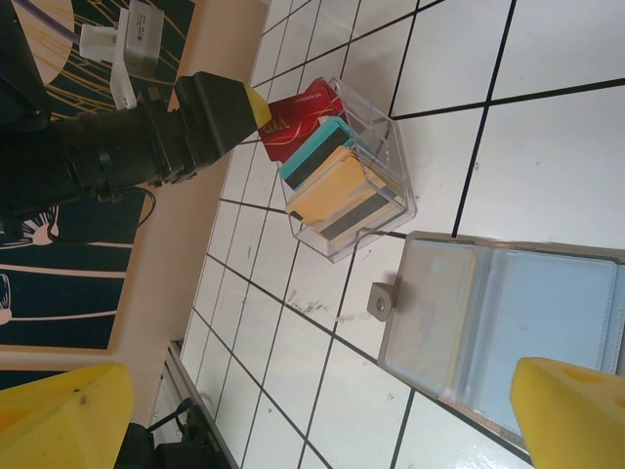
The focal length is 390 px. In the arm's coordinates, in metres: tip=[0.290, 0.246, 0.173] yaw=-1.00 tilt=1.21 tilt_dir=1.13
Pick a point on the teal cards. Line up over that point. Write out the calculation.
Teal cards: pixel (317, 157)
Where the gripper would land: (604, 397)
Gap right in the picture: about -0.132 m
Gap up in the picture: about 0.193 m
Picture right, in the arm's axes = (cos(yaw), sin(yaw)) = (cos(-1.00), sin(-1.00)) = (0.540, -0.841)
Picture up, in the arm's axes = (-sin(yaw), cos(yaw)) = (0.841, 0.540)
Move = gap right * picture right + gap up * picture up = -0.132 * (0.540, -0.841) + 0.193 * (0.841, 0.540) = (0.091, 0.215) m
New position = tip + move = (0.290, 0.246) + (0.091, 0.215) = (0.381, 0.461) m
Distance to move = sqrt(0.091^2 + 0.215^2) = 0.233 m
Lined up to begin with (within 0.02 m)? 0.233 >= 0.02, so no
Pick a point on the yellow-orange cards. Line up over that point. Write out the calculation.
Yellow-orange cards: pixel (337, 191)
Where the gripper would land: (604, 397)
Gap right in the picture: about -0.123 m
Gap up in the picture: about 0.160 m
Picture right, in the arm's axes = (cos(yaw), sin(yaw)) = (cos(-1.00), sin(-1.00)) = (0.540, -0.841)
Picture up, in the arm's axes = (-sin(yaw), cos(yaw)) = (0.841, 0.540)
Move = gap right * picture right + gap up * picture up = -0.123 * (0.540, -0.841) + 0.160 * (0.841, 0.540) = (0.068, 0.190) m
New position = tip + move = (0.290, 0.246) + (0.068, 0.190) = (0.358, 0.436) m
Distance to move = sqrt(0.068^2 + 0.190^2) = 0.202 m
Lined up to begin with (within 0.02 m)? 0.202 >= 0.02, so no
